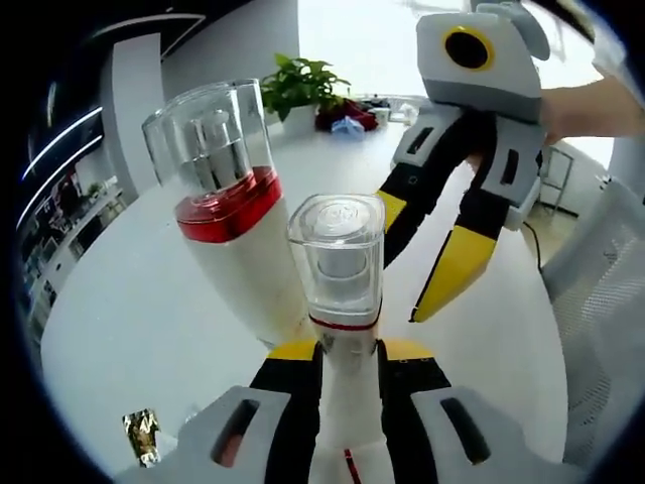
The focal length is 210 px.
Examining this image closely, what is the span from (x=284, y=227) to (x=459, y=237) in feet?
0.242

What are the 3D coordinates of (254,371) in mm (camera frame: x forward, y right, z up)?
(134, -68, -95)

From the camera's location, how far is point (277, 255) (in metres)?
0.079

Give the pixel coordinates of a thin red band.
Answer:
(345, 327)

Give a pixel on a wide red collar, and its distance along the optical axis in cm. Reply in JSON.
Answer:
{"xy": [227, 217], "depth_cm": 6.0}

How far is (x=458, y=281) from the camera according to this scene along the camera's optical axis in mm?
81

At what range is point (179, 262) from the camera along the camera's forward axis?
0.768 ft

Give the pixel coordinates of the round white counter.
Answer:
(131, 333)

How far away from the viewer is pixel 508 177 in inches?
3.01

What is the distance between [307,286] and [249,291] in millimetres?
27

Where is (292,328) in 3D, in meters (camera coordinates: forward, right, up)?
(0.106, -0.027, -0.043)

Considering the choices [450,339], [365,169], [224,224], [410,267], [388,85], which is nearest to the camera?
[224,224]

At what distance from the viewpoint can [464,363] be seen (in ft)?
0.415

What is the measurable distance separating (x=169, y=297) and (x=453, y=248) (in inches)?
11.07

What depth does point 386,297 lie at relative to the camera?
0.182 metres

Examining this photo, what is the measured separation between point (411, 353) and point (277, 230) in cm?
8.0

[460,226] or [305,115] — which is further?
[305,115]

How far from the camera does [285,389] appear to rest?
0.065 meters

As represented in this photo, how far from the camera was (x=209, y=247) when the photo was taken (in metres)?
0.063
